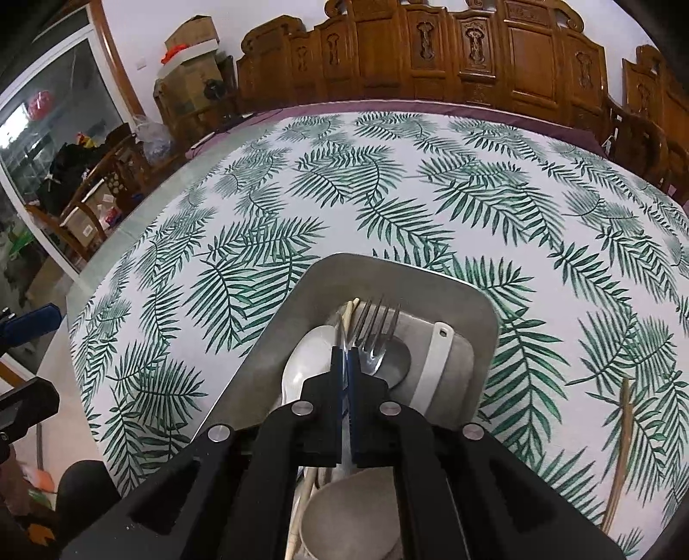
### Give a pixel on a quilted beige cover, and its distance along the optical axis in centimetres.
I'd need a view that shows the quilted beige cover, and this one doesn't.

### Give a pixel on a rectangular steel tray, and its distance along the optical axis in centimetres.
<276, 328>, 15.9 centimeters

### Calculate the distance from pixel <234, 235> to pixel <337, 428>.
30.3 centimeters

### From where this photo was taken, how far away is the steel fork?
19.2 centimeters

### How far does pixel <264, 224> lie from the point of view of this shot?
31.6 centimeters

